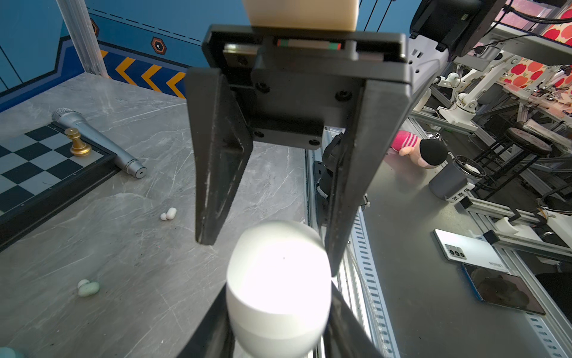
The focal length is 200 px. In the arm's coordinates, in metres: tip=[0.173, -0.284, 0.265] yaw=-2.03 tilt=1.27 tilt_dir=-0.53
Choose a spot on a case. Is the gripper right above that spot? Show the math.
Case: pixel (279, 279)
Spot straight below the gripper: (277, 291)
Gap right in the picture ~ -0.006 m
Gap up in the picture ~ -0.006 m (measured in the arm's xy plane; from this camera angle, the point appears above the landing spot)
Picture right, in the arm's axes = (cos(yaw), sin(yaw)) = (cos(-2.03), sin(-2.03)) = (-0.443, -0.896)
Picture up, in the arm's axes = (-sin(yaw), cos(yaw)) = (0.896, -0.443)
Move = gap right * picture right + gap up * picture up = -0.006 * (-0.443, -0.896) + (-0.006) * (0.896, -0.443) = (-0.003, 0.008) m
Target = tip + move = (0.173, -0.284) + (-0.003, 0.008) = (0.170, -0.276) m
Length of the move = sqrt((-0.003)**2 + 0.008**2) = 0.009 m
Lined up (within 0.02 m)? 0.009 < 0.02, so yes
